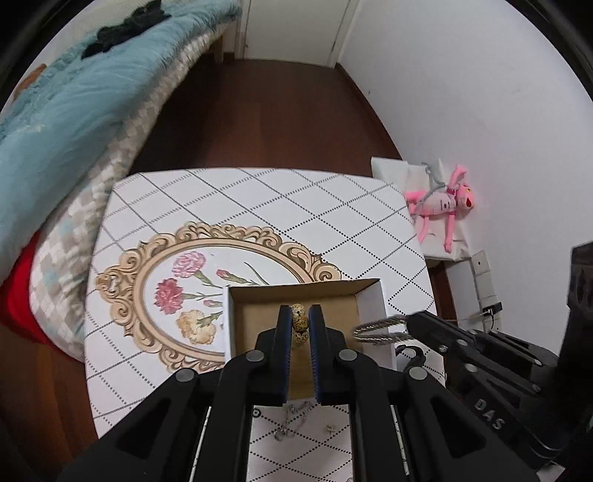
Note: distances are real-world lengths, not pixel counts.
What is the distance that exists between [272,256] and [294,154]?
0.865 meters

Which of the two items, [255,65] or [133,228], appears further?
[255,65]

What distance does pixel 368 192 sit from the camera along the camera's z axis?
1.340 feet

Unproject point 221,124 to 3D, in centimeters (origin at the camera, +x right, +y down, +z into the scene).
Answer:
(-40.9, -68.2, 103.6)

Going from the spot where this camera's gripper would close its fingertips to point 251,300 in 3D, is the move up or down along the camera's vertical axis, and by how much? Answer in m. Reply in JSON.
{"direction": "down", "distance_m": 0.025}

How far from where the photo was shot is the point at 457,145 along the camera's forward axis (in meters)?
0.683

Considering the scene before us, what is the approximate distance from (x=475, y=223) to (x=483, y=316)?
353 millimetres

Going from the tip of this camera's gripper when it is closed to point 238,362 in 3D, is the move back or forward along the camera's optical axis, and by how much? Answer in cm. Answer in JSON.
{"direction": "back", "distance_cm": 6.0}

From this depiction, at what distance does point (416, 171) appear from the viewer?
0.825 meters

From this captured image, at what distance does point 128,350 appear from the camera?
0.221 meters

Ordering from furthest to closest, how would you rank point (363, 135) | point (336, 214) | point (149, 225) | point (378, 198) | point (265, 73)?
point (265, 73) → point (363, 135) → point (378, 198) → point (336, 214) → point (149, 225)

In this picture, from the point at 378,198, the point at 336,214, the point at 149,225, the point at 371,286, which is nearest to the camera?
the point at 371,286

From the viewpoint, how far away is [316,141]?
3.645ft

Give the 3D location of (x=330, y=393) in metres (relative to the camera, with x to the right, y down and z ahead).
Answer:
(0.011, 0.046, 0.064)

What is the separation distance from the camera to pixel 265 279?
305 mm

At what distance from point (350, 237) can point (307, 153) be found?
83.7cm

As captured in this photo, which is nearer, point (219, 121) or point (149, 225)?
point (149, 225)

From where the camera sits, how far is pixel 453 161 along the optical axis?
730mm

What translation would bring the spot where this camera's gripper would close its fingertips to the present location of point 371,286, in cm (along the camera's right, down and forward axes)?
(9.3, 0.9, 14.3)

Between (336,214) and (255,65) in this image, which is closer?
(336,214)

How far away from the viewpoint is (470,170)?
0.647 m

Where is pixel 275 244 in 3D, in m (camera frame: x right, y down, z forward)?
(-0.033, -0.010, 0.328)

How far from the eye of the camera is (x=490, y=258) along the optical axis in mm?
602

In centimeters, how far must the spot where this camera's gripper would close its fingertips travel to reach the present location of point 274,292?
12.9

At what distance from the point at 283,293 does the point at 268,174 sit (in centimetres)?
21.8

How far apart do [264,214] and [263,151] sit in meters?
0.791

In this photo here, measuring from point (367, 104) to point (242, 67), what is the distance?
1068 millimetres
